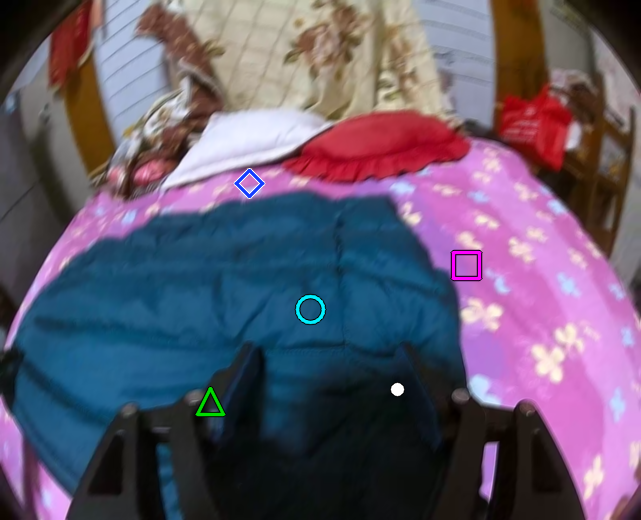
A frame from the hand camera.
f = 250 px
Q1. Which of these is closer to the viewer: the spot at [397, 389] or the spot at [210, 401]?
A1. The spot at [210, 401]

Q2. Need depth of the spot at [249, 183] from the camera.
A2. 43.9 cm

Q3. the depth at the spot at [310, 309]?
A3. 12.1 cm

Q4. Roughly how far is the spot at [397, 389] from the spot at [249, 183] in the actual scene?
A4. 45.5 cm

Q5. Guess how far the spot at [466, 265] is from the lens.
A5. 23.1 cm

